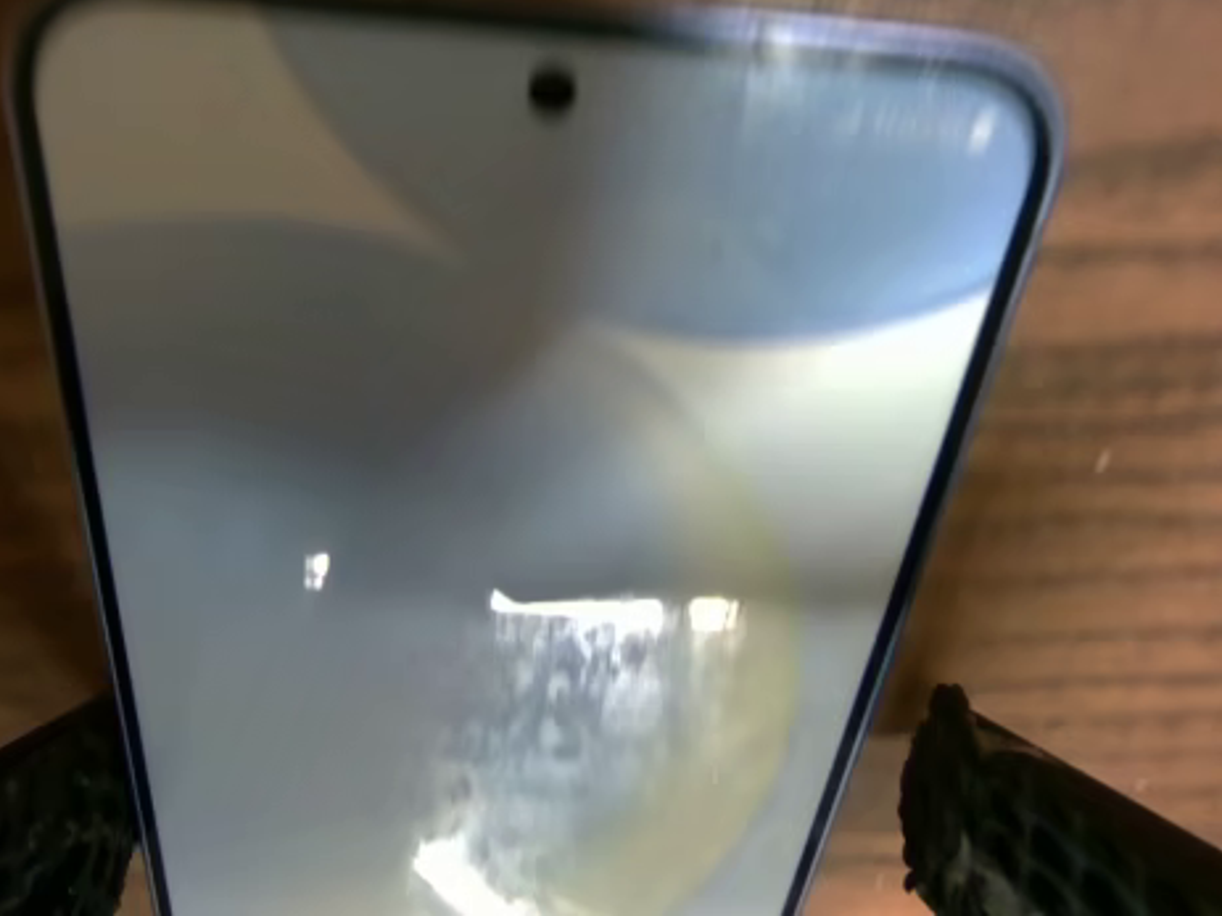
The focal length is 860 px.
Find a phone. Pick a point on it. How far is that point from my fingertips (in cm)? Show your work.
Where the fingertips would meet: pixel (529, 746), depth ≈ 9.5 cm
Phone: pixel (513, 362), depth ≈ 7.1 cm
Ahead = object depth - fingertip depth = 7.1 - 9.5 = -2.4 cm
Right of the fingertips ≈ -0.1 cm
Down from the fingertips ≈ -4.0 cm
Total distance = √(ahead² + right² + down²) = √((-2.4)² + (-0.1)² + (-4.0)²) = 4.7 cm
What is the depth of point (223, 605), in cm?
8.1
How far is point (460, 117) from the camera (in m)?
0.063
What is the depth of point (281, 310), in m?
0.068
